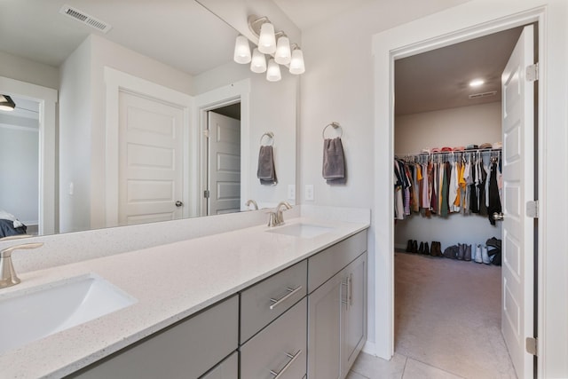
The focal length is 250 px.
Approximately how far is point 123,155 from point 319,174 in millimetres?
1289

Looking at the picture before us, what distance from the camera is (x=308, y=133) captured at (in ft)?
6.38

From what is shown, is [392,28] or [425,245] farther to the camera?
[425,245]

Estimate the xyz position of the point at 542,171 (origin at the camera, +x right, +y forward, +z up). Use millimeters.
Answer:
(1278, 1222, 88)

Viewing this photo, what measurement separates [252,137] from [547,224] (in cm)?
165

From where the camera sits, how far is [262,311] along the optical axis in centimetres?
77

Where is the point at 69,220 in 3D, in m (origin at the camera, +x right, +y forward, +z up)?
(-0.76, 0.88, -0.11)

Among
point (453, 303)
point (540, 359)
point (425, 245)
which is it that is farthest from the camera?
point (425, 245)

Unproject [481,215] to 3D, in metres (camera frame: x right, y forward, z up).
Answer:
(2.93, 3.67, -0.38)

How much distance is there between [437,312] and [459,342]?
41cm

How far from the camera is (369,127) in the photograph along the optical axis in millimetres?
1679

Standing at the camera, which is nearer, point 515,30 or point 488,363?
point 488,363

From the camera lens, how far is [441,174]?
371cm

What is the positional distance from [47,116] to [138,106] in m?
0.30

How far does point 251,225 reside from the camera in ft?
5.29

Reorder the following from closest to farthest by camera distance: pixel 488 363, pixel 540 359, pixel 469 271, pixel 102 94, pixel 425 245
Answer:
pixel 102 94
pixel 540 359
pixel 488 363
pixel 469 271
pixel 425 245

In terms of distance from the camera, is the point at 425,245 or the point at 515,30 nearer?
the point at 515,30

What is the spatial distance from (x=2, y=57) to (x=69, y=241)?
1.97 feet

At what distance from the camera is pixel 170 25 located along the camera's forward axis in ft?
3.90

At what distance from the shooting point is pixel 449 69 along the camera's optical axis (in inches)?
104

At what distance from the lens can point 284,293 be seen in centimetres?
87

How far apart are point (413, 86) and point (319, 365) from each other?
324cm

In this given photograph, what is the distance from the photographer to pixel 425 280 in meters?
2.90
